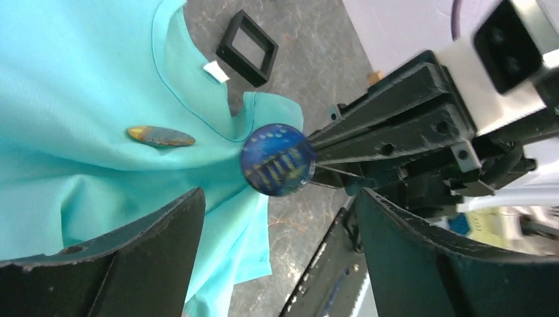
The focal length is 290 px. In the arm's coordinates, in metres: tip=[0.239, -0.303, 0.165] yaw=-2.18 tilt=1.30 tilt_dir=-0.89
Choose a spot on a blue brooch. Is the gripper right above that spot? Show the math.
Blue brooch: pixel (277, 160)
Spot straight below the gripper: (164, 217)
Gap right in the image ≈ 0.008 m
Gap up in the image ≈ 0.024 m
Image right, in the arm's axes = (cos(yaw), sin(yaw)) = (cos(-2.18), sin(-2.18)) = (-0.572, -0.820)
Image up, in the arm's axes = (-sin(yaw), cos(yaw)) = (0.820, -0.572)
Move = gap right · image right + gap up · image up = 0.008 · (-0.572, -0.820) + 0.024 · (0.820, -0.572) = (0.015, -0.020) m
New position = tip + move = (0.239, -0.303) + (0.015, -0.020) = (0.254, -0.323) m
Length of the move = √(0.015² + (-0.020)²) = 0.025 m
Lined up (within 0.02 m)? 0.025 ≥ 0.02, so no
